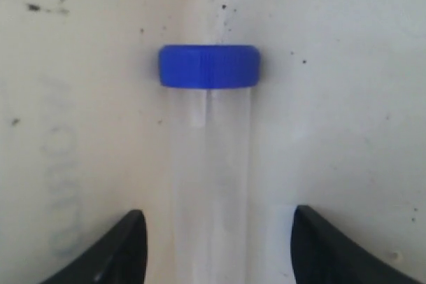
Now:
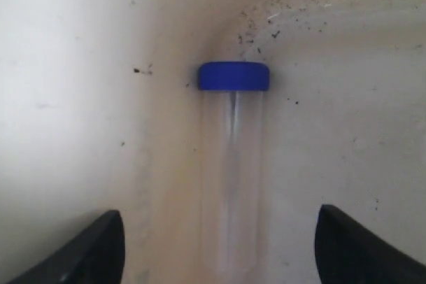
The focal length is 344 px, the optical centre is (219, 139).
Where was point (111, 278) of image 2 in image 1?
on the gripper
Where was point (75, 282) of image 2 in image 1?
on the gripper
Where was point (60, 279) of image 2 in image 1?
on the gripper
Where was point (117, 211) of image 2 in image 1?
on the gripper
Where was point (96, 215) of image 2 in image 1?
on the gripper
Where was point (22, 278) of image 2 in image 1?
on the gripper
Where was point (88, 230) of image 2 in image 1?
on the gripper
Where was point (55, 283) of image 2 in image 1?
on the gripper
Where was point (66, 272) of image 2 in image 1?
on the gripper
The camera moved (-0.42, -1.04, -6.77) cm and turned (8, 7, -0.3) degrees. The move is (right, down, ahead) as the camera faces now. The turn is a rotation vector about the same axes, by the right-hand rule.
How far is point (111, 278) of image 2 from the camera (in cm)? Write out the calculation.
Same point in image 1: it moves with the camera, so can't triangulate
Estimated depth ≈ 10.9 cm
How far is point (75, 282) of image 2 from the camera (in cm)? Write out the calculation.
Same point in image 1: it moves with the camera, so can't triangulate
Estimated depth ≈ 8.6 cm
